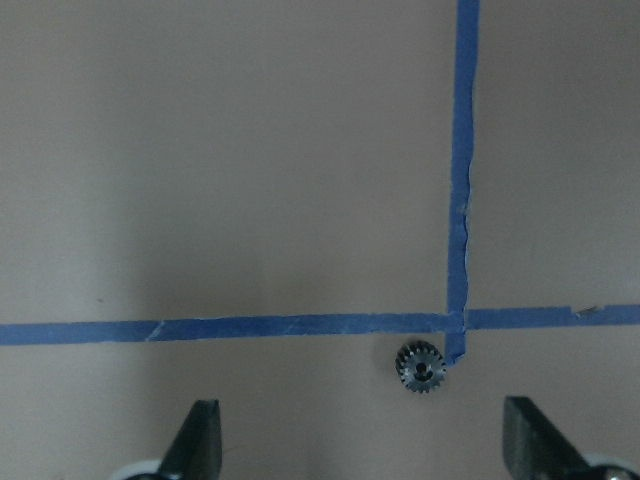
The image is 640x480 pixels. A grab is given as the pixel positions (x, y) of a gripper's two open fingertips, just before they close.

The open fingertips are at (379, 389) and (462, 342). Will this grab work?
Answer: Yes

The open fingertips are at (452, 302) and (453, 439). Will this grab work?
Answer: No

